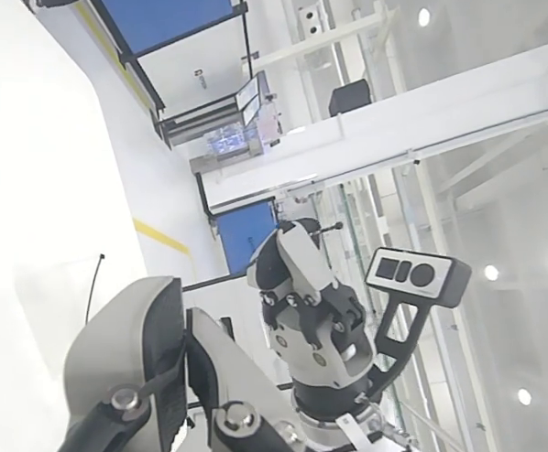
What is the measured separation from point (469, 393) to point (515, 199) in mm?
1985

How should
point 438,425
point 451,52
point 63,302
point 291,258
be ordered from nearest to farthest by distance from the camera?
point 291,258
point 63,302
point 451,52
point 438,425

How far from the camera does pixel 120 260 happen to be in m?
0.591

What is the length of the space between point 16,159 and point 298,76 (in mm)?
4476

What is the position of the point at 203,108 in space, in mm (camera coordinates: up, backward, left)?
(1008, -3870, 609)

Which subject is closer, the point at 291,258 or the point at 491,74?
the point at 291,258

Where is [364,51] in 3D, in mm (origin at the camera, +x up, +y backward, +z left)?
(1653, -4750, -824)

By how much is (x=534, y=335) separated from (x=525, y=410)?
746 mm

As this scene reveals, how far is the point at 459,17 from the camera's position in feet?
12.865

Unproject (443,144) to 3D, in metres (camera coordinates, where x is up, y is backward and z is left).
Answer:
(0.507, -3.204, -1.067)

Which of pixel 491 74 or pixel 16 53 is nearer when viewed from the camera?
pixel 16 53

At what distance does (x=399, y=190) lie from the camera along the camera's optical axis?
4.782 m

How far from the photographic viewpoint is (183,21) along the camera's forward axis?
2.887 metres

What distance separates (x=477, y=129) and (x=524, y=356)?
204.2cm

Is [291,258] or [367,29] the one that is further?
[367,29]

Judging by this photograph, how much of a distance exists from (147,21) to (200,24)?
0.347m

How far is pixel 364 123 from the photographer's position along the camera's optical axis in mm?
3328

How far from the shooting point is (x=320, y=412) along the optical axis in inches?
11.94

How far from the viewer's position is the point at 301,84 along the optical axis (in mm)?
4625

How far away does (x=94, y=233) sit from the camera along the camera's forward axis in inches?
20.75

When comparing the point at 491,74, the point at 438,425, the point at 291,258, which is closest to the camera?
the point at 291,258

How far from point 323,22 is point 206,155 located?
1756 mm

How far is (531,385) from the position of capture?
3.896 meters
